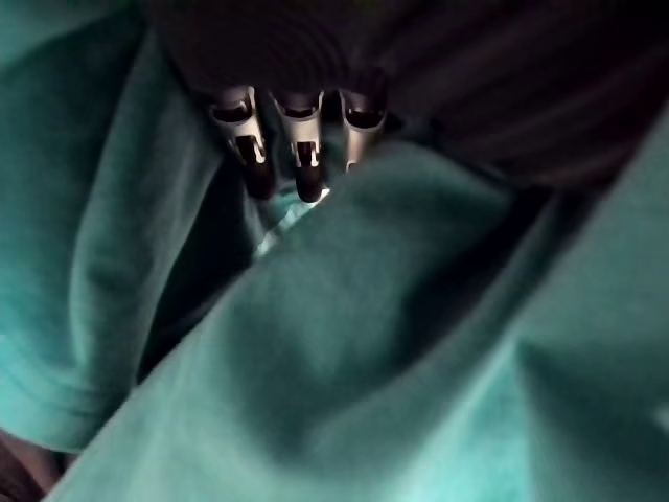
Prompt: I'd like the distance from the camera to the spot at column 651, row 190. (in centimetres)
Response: ~4.8 centimetres

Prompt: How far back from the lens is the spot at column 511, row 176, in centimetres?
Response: ~5.9 centimetres

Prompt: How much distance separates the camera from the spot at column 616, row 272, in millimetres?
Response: ~47 millimetres

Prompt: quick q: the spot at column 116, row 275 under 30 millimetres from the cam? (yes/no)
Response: No

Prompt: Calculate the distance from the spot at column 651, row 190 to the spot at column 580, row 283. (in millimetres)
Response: ~18 millimetres

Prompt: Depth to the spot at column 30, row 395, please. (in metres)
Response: ~0.061 metres

